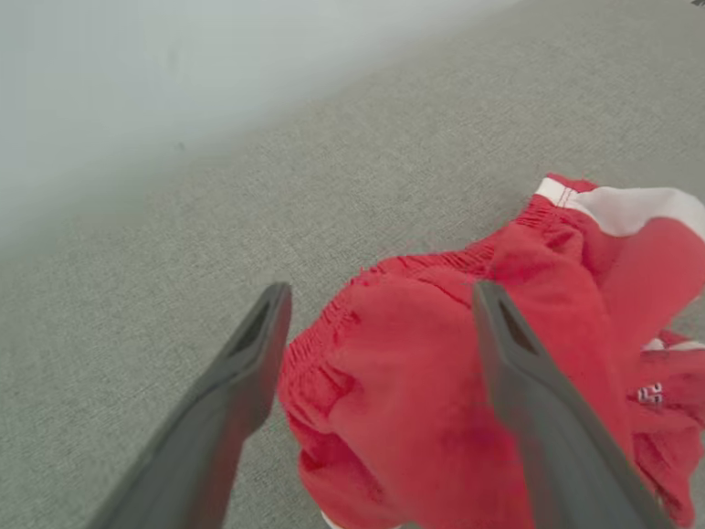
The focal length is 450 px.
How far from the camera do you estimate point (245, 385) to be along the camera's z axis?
3.19 inches

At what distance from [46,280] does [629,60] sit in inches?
17.99

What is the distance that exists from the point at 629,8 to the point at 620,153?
21.8 cm

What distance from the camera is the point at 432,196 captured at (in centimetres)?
27.9

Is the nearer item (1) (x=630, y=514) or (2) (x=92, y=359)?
(1) (x=630, y=514)

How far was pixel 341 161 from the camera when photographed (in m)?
0.303

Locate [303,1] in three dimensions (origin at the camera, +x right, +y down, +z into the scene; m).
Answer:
(-0.046, -0.250, 0.429)

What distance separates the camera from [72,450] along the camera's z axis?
20.6 centimetres

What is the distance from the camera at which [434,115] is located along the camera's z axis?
1.065ft

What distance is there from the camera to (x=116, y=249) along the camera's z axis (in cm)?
27.6

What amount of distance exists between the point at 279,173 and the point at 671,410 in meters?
0.253

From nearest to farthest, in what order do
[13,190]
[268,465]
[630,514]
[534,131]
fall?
[630,514]
[268,465]
[534,131]
[13,190]

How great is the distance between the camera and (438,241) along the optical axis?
0.852 feet

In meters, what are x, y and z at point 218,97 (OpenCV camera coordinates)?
(-0.130, -0.163, 0.444)

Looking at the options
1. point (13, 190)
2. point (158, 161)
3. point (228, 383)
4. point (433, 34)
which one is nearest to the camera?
point (228, 383)

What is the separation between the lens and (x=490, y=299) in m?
0.097

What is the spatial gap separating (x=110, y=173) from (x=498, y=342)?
439 mm

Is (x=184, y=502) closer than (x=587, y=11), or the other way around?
(x=184, y=502)

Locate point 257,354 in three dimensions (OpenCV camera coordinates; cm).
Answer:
(-1.8, 1.7, 8.6)

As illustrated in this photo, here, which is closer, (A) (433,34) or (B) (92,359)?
(B) (92,359)

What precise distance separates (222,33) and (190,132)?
0.098 meters

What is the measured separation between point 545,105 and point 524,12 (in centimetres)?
15.2

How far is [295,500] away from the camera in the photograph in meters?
0.190
